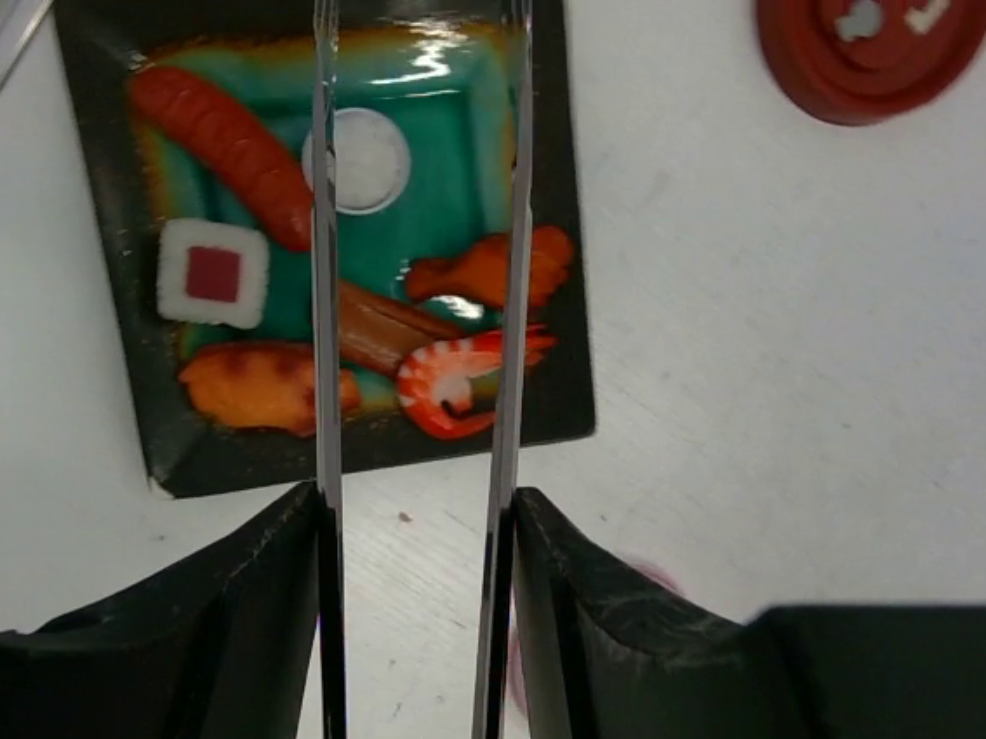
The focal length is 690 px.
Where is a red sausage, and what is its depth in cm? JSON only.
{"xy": [174, 99], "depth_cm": 26.3}
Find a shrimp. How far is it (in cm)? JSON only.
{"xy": [433, 374], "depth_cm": 29.9}
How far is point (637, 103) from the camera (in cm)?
32.6
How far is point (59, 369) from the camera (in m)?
0.31
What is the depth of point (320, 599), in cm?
14.0
